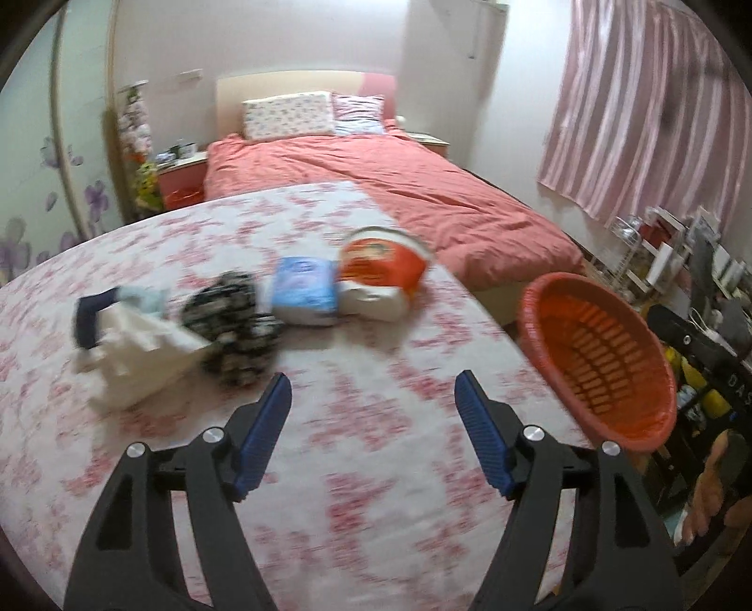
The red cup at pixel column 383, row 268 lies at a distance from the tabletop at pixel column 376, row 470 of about 15 centimetres.
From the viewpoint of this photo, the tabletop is 15 centimetres away.
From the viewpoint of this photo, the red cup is 23 centimetres away.
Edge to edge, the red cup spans 7 centimetres.
